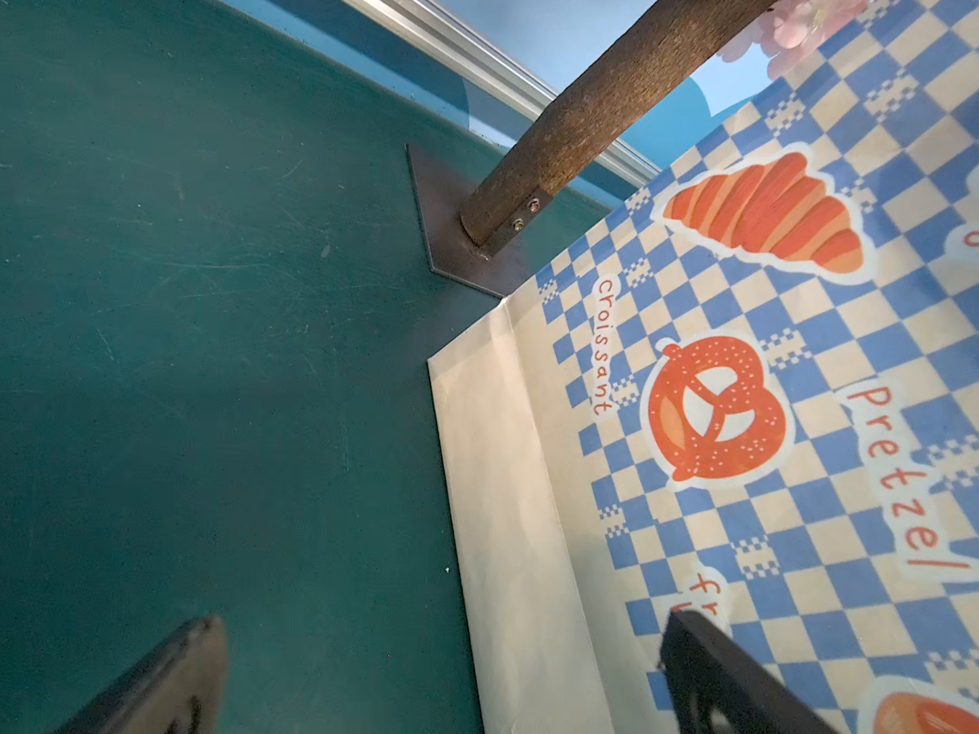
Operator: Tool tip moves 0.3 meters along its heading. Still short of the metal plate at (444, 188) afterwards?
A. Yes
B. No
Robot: A
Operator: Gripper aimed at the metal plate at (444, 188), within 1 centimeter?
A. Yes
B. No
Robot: B
